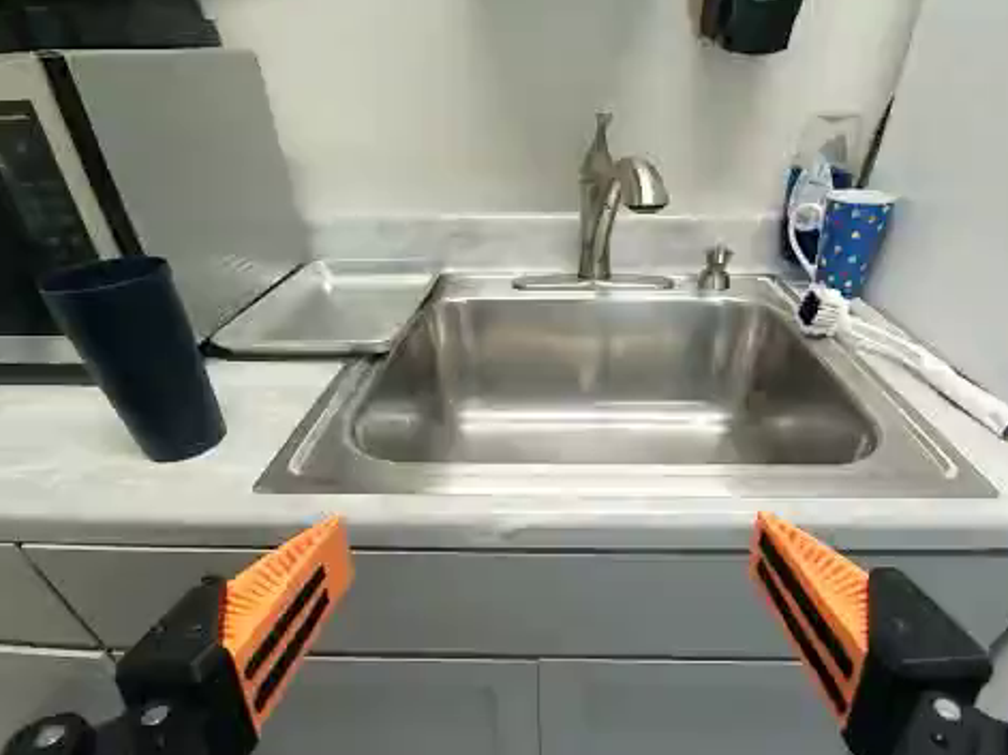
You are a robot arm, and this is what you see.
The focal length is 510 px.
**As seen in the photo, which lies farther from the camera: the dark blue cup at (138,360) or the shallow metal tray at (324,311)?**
shallow metal tray

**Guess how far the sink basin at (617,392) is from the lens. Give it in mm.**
856

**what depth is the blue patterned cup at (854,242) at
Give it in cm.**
71.5

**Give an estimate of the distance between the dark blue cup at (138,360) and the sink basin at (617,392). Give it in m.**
0.633

